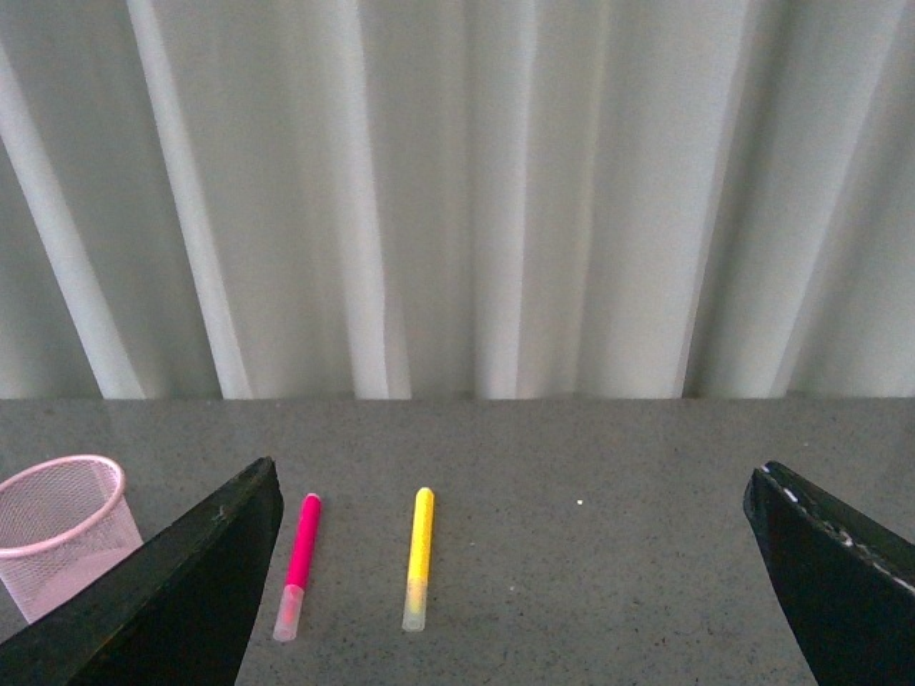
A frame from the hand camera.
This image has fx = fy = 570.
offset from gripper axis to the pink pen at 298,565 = Left by 13 centimeters, down by 29 centimeters.
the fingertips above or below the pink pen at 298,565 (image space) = Above.
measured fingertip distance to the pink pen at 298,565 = 38 centimeters.
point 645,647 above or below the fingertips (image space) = Below.
